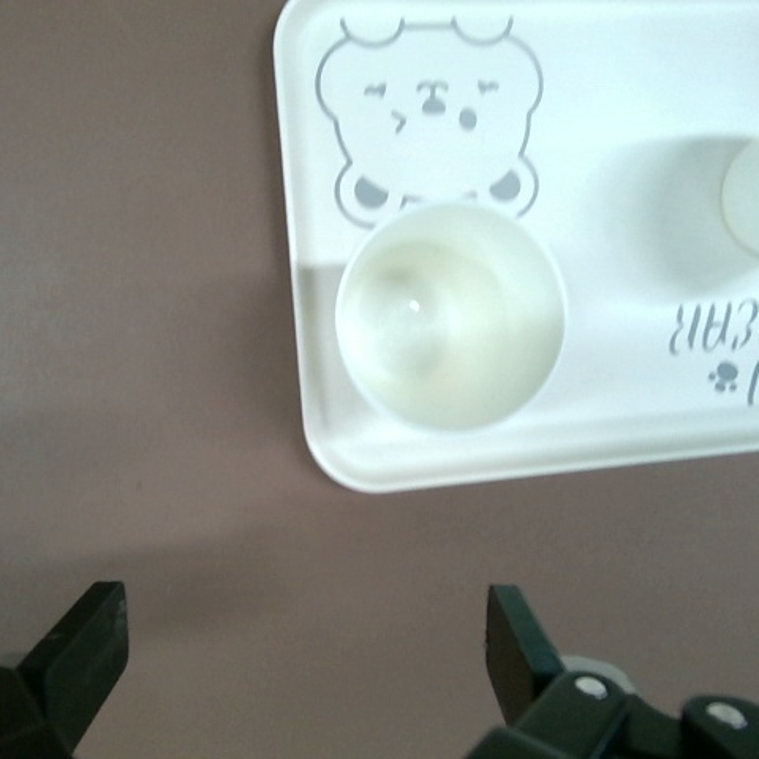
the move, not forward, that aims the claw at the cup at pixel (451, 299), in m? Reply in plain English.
Move 0.059 metres right and 0.091 metres up to align with the cup at pixel (451, 299).
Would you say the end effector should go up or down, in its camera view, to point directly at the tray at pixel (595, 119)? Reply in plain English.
Nudge it up.
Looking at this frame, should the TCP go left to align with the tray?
No.
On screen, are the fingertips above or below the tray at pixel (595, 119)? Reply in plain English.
In the picture, the fingertips are below the tray at pixel (595, 119).
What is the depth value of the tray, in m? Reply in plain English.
About 0.285 metres from the camera.
